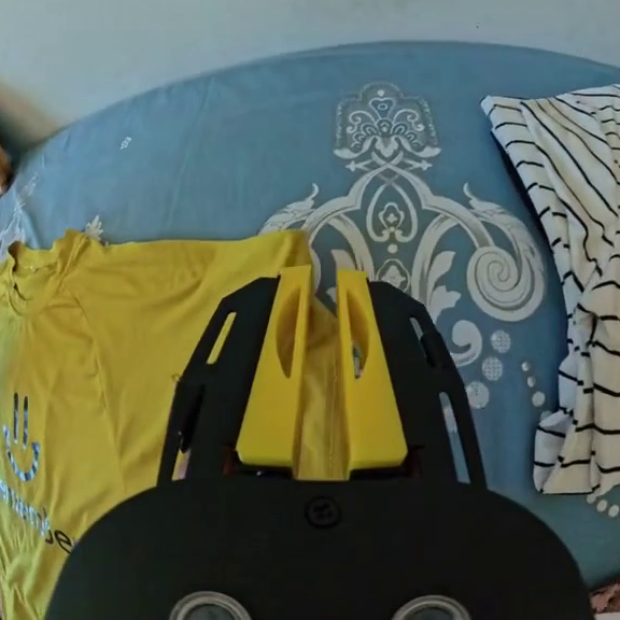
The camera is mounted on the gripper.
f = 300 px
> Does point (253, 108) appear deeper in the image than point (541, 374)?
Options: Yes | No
Yes
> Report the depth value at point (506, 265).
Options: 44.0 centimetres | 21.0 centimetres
21.0 centimetres
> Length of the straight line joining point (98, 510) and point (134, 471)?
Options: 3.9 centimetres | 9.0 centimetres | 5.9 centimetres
9.0 centimetres
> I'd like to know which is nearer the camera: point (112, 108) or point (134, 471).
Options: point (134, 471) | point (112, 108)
point (134, 471)
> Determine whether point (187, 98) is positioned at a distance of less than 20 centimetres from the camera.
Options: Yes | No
No
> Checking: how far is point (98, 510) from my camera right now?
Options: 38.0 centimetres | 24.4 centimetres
24.4 centimetres
